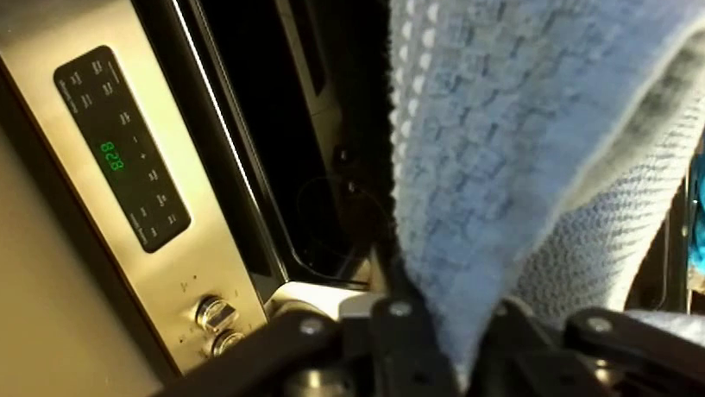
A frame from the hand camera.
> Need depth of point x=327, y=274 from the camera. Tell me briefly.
About 106 centimetres from the camera.
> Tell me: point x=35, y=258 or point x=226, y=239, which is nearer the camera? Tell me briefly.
Point x=35, y=258, by the look of it.
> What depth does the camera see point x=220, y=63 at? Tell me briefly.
84 centimetres or so.
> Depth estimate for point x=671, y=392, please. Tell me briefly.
11 centimetres from the camera.
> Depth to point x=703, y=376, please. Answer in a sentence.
That's 11 centimetres.
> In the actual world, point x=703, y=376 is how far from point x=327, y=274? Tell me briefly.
Straight line: 97 centimetres.
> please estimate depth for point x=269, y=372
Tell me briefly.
Estimated at 10 centimetres.
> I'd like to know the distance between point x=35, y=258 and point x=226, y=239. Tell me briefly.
Roughly 24 centimetres in a straight line.
